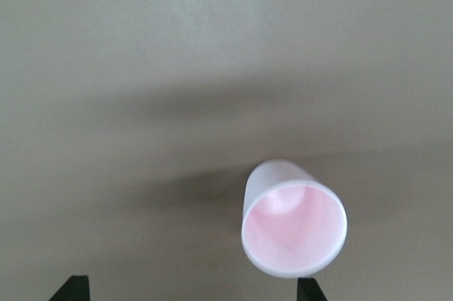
Query: Does aligning the hand with the pink cup involve moving right?
[1] No
[2] Yes
Result: 2
Query: How far does the pink cup lie from the point of view of this shot?
[1] 51.1 centimetres
[2] 33.1 centimetres
Result: 2
